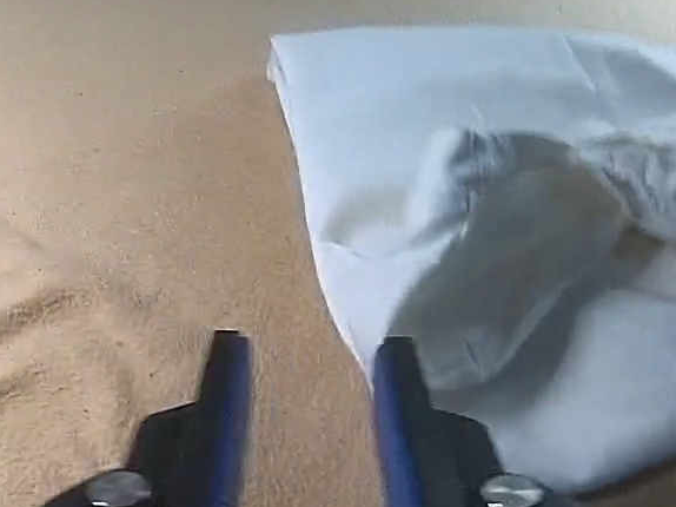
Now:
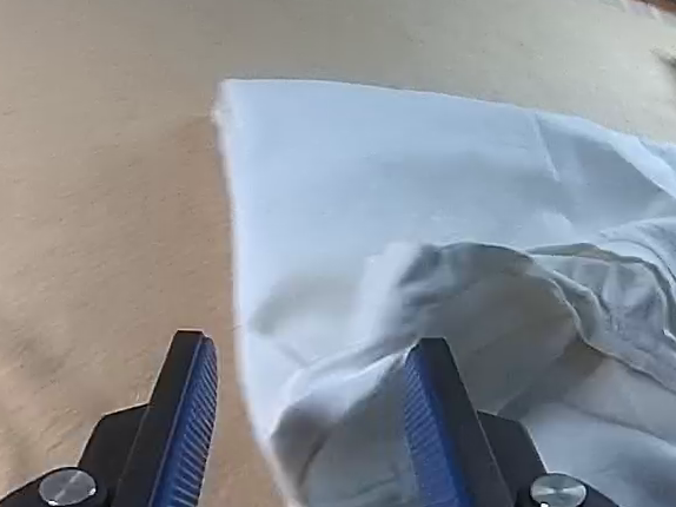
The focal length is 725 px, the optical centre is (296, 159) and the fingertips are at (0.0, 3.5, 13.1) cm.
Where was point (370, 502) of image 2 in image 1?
[449, 382]
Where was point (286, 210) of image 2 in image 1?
[343, 135]
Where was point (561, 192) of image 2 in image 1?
[599, 101]
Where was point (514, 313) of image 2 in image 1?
[563, 206]
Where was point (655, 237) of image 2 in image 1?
out of view
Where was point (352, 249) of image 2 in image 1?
[406, 162]
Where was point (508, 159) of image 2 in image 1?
[544, 76]
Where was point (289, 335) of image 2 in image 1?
[358, 242]
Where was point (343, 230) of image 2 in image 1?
[396, 146]
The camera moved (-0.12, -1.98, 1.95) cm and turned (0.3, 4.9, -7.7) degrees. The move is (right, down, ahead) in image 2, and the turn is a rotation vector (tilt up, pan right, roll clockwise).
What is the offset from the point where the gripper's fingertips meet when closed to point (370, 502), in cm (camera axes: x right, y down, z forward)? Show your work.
Match in image 1: (449, 382)
Lens distortion: too large to triangulate
Depth by eye ≈ 16.2 cm
Right of the camera ≈ 1.8 cm
Down from the camera ≈ 8.3 cm
From the fingertips = (right, down, depth) - fingertips = (1.8, 8.3, 16.2) - (0.0, 3.5, 13.1) = (1.8, 4.8, 3.1) cm
Between the fingers? no
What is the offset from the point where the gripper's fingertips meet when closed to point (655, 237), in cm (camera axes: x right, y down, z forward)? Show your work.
Match in image 1: out of view, so can't triangulate
Depth by eye ≈ 24.6 cm
Right of the camera ≈ 13.4 cm
Down from the camera ≈ 2.9 cm
From the fingertips = (right, down, depth) - fingertips = (13.4, 2.9, 24.6) - (0.0, 3.5, 13.1) = (13.4, -0.6, 11.5) cm
Between the fingers? no
